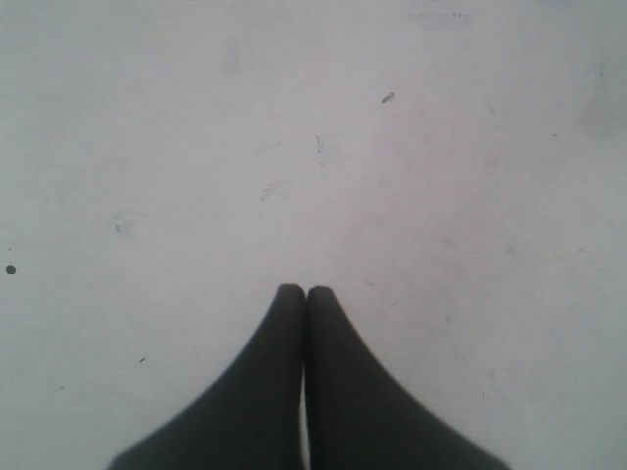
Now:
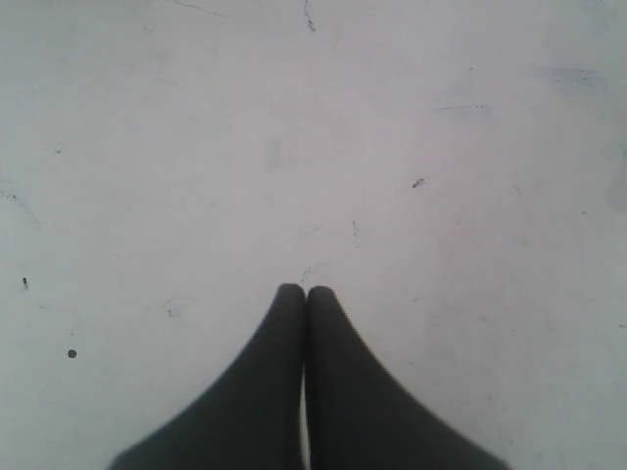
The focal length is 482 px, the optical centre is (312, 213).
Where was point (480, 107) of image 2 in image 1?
[458, 16]
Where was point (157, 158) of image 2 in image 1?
[100, 57]
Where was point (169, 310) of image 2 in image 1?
[119, 227]
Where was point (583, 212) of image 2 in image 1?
[555, 135]
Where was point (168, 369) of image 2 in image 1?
[120, 288]
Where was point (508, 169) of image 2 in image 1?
[483, 87]
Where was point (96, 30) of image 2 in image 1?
out of view
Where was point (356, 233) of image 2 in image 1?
[321, 150]
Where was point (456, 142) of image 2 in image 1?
[430, 55]
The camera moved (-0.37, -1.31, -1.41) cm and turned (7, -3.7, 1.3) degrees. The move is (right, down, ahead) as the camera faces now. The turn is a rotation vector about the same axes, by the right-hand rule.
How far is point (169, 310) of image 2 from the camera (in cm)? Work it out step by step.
Same point in image 1: (119, 227)
Lens distortion: small
Without the rotation = (119, 227) rotated by (-7, 3.7, -1.3) degrees = (153, 289)
Disparity in y = 289 - 310 = -21 px
Pixels from centre = 289 - 213 = 76 px
Depth = (focal length × move down - pixels from centre × move ahead) / disparity = (482 × (-1.31) - 76 × (-1.41)) / (-21) = (-631.42 - (-107.16)) / (-21) = -524.26 / (-21) = 25.0 cm
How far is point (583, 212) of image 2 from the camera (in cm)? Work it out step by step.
Same point in image 1: (555, 135)
Lens distortion: small
Without the rotation = (555, 135) rotated by (-7, 3.7, -1.3) degrees = (591, 187)
Disparity in y = 187 - 212 = -25 px
Pixels from centre = 187 - 213 = -26 px
Depth = (focal length × move down - pixels from centre × move ahead) / disparity = (482 × (-1.31) - (-26) × (-1.41)) / (-25) = (-631.42 - 36.66) / (-25) = -668.08 / (-25) = 26.7 cm
